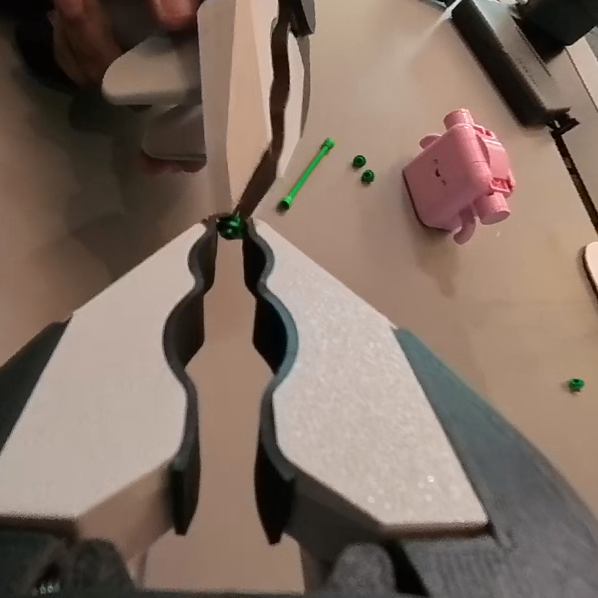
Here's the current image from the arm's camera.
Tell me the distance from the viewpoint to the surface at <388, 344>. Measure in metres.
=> Depth: 0.094 metres.
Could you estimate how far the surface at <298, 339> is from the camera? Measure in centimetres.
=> About 9.3 centimetres from the camera.
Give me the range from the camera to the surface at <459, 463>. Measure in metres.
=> I'd estimate 0.075 metres.
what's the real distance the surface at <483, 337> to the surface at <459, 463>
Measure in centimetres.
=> Estimated: 26.9 centimetres.
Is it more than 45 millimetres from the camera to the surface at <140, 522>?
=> Yes.
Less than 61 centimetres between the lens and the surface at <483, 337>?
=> Yes.
